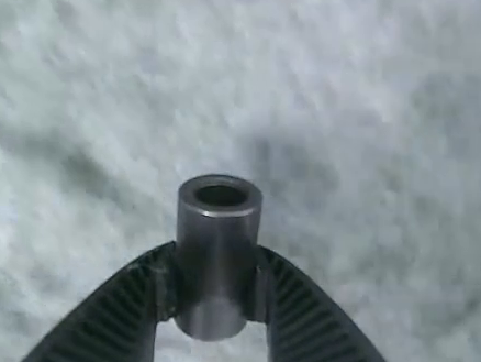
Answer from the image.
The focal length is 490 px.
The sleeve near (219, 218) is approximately 2 centimeters in width.
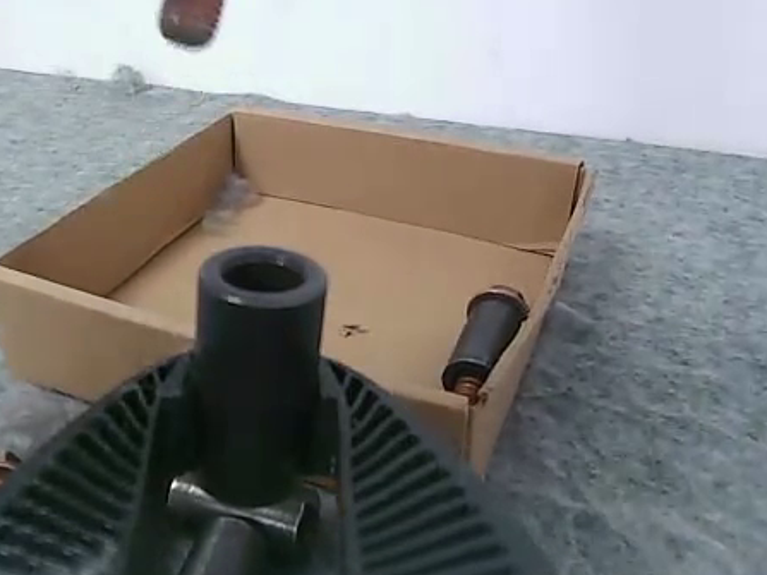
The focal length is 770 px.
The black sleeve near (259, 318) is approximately 2 centimeters in width.
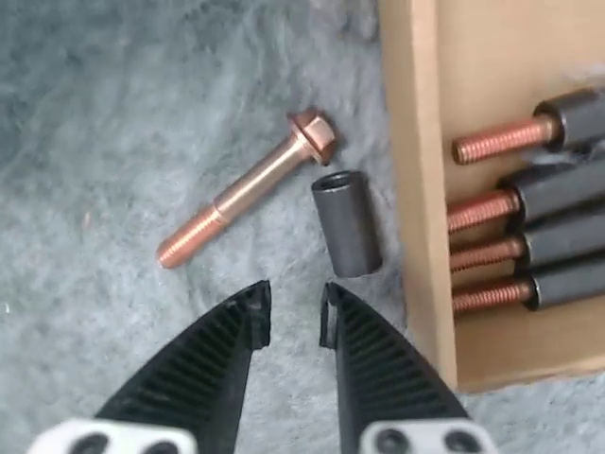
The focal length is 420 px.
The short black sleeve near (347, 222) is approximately 2 centimeters in width.
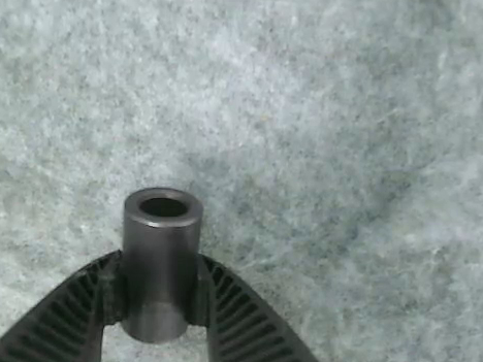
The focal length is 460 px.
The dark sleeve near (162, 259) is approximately 2 centimeters in width.
